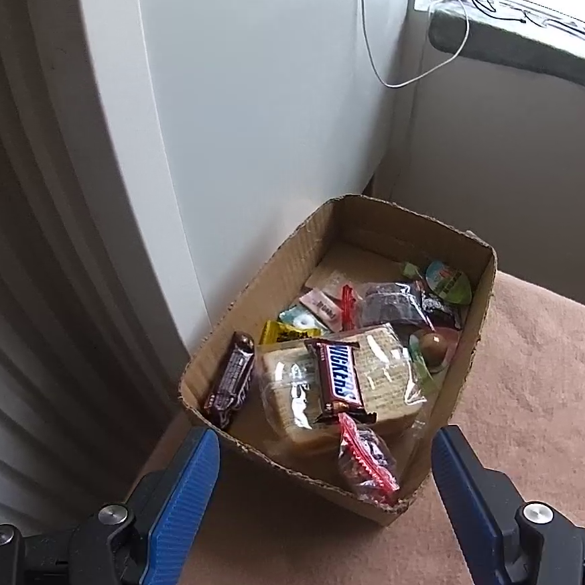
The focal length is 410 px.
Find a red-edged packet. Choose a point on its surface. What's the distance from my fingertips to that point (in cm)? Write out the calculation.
Where the fingertips would meet: at (324, 433), depth: about 13.1 cm
Red-edged packet: at (364, 459), depth: about 22.2 cm
Forward = object depth - fingertip depth = 22.2 - 13.1 = 9.1 cm
Right of the fingertips: about 2.2 cm
Down from the fingertips: about 4.0 cm
Straight-line distance = sqrt(forward^2 + right^2 + down^2) = sqrt(9.1^2 + 2.2^2 + 4.0^2) = 10.2 cm
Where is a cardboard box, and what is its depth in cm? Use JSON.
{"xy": [364, 238], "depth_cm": 41.5}
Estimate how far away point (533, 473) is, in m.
0.287
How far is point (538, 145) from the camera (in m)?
0.645
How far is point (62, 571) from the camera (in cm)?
5.8
